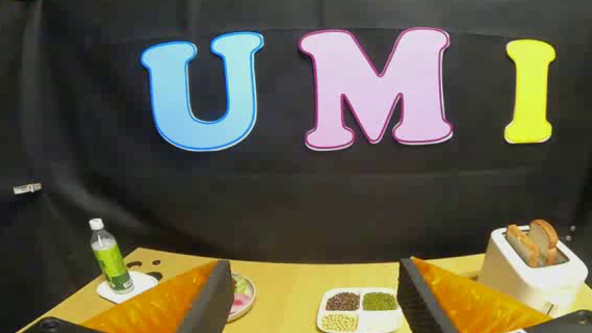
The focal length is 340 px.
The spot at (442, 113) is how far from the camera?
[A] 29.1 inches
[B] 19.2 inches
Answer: [A] 29.1 inches
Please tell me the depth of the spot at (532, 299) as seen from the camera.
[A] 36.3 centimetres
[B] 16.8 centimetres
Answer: [A] 36.3 centimetres
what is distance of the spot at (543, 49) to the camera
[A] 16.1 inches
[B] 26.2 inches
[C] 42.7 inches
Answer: [B] 26.2 inches
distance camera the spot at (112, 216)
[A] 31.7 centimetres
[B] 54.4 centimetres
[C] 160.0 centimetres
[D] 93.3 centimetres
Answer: [D] 93.3 centimetres
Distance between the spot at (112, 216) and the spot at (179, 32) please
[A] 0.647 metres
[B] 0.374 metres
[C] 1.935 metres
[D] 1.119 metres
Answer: [A] 0.647 metres
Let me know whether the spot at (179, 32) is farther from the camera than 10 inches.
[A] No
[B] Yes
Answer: [B] Yes
